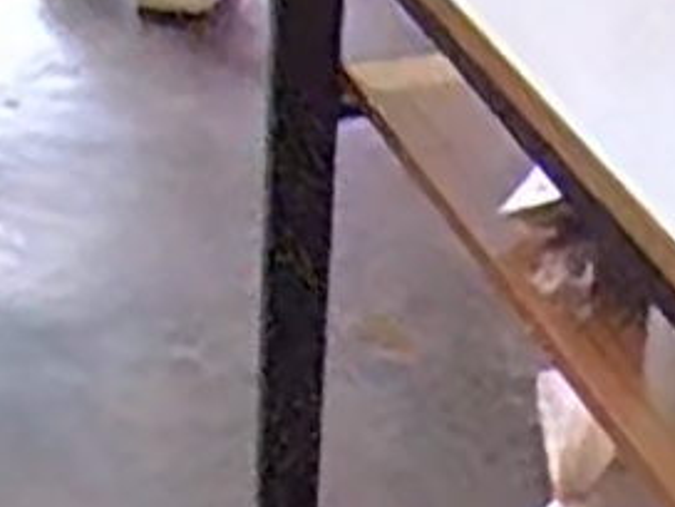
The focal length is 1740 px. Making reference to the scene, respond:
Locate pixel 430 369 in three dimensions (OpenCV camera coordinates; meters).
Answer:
(0.088, 0.109, 1.646)

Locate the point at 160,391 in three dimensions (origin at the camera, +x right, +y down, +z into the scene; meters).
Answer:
(-0.166, 0.129, 1.638)

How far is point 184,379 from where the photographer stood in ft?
5.369

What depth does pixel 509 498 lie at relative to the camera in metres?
1.539

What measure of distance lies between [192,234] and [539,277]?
0.806m

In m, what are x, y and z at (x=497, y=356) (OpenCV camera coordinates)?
(0.151, 0.097, 1.633)

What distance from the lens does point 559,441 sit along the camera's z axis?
54.10 inches

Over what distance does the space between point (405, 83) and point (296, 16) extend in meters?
0.090

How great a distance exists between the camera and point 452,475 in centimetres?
158.7

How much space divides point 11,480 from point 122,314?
0.227 m

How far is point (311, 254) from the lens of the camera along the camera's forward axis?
4.553ft

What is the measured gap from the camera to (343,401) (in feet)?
5.504

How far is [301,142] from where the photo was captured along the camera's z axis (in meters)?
1.304

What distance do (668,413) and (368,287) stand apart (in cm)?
82.6

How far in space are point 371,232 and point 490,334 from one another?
0.512 ft

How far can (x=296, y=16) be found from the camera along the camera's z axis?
49.02 inches

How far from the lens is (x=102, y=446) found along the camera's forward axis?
1.588 meters
